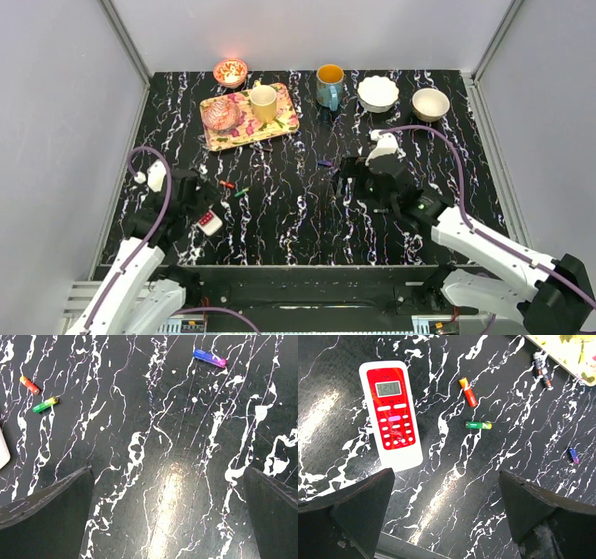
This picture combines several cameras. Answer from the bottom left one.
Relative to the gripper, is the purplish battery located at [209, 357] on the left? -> No
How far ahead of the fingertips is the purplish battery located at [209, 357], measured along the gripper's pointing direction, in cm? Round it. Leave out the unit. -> 20
